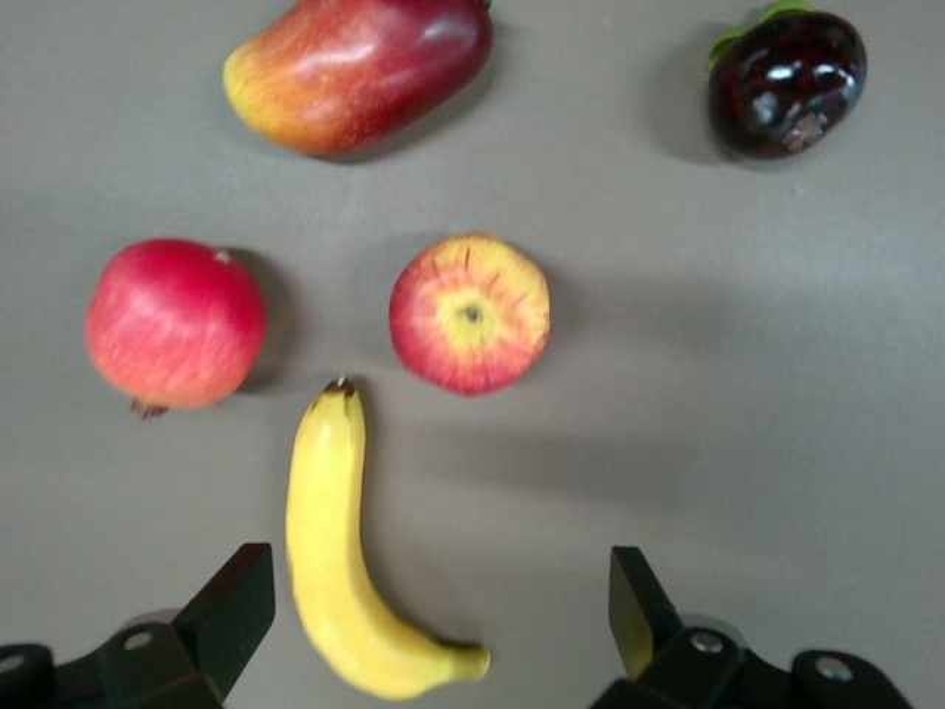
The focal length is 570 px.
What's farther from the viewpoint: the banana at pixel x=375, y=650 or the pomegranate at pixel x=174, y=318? The banana.
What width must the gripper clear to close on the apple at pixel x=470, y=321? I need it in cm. 6.8 centimetres.
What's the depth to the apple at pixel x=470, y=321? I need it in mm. 243 millimetres.
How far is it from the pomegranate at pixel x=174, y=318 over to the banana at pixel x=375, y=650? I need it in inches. 8.0 inches.
